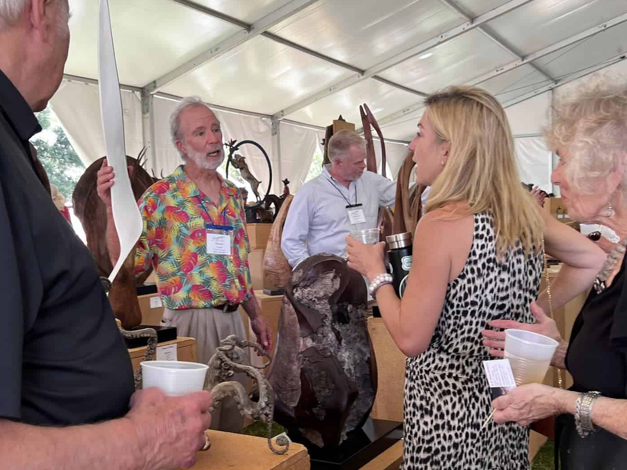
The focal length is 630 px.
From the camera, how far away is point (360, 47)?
28.3 ft

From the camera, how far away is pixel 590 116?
1210mm

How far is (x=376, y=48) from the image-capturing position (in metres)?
8.83

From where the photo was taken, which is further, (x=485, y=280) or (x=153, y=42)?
(x=153, y=42)

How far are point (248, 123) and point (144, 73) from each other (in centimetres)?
250

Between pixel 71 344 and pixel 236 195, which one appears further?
pixel 236 195

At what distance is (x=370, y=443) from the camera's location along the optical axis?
181cm

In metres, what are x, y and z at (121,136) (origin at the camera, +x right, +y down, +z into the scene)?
(-0.33, -0.17, 1.07)

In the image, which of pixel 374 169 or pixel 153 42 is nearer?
pixel 374 169

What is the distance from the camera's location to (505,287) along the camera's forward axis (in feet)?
5.16

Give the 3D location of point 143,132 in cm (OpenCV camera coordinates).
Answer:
(-206, -124, 753)

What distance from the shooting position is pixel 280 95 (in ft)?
30.5

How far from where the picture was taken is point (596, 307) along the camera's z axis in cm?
121

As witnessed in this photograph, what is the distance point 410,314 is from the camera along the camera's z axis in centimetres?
151

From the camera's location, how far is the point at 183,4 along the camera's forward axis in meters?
6.00

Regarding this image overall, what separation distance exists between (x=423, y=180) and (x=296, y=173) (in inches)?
365

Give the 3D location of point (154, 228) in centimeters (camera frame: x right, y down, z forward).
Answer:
(-66, -2, 256)

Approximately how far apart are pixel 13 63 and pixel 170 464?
22.3 inches

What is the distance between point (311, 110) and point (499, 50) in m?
3.41

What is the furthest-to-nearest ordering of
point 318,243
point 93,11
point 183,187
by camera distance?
point 93,11, point 318,243, point 183,187

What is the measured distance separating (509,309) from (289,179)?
9.36 m

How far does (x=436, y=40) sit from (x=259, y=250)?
17.0ft

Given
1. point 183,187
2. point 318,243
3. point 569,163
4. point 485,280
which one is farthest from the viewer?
point 318,243
